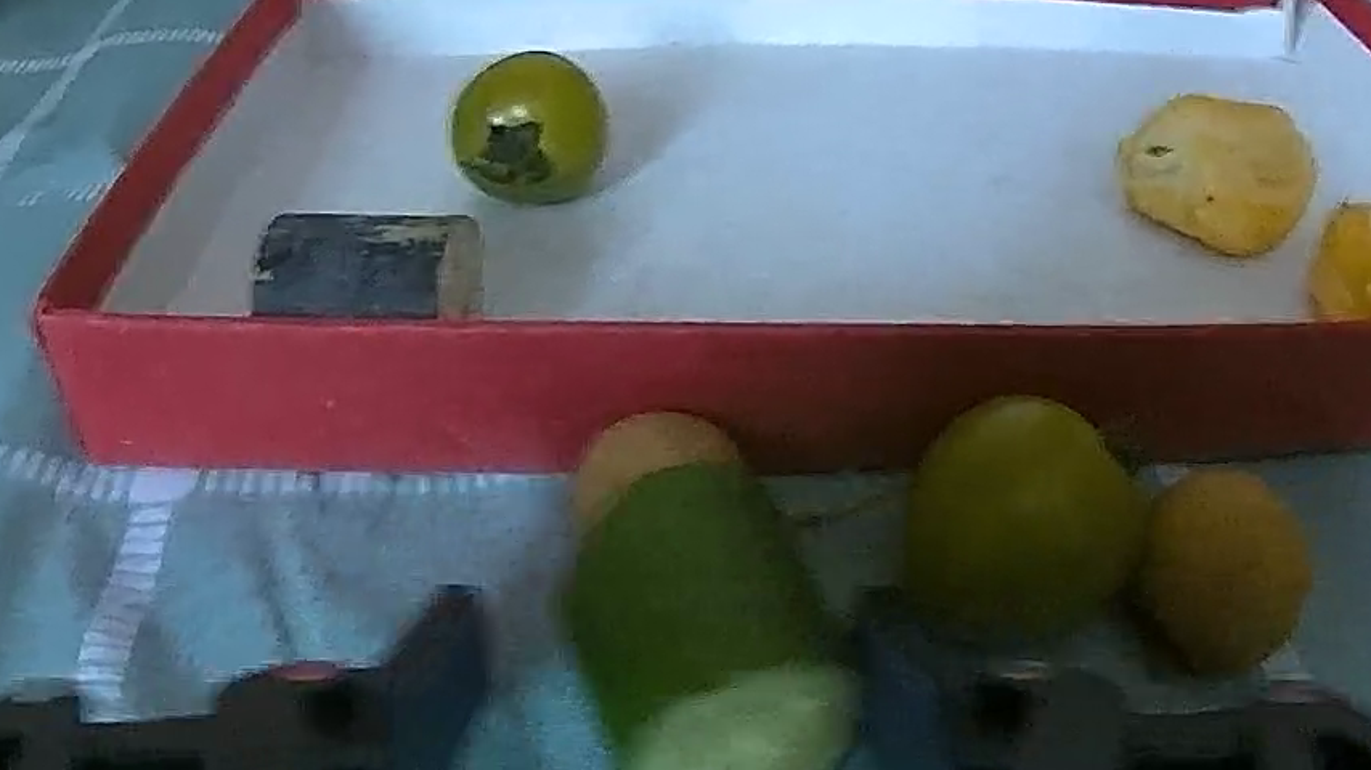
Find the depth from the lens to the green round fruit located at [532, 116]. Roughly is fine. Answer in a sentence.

The depth of the green round fruit located at [532, 116] is 10 inches.

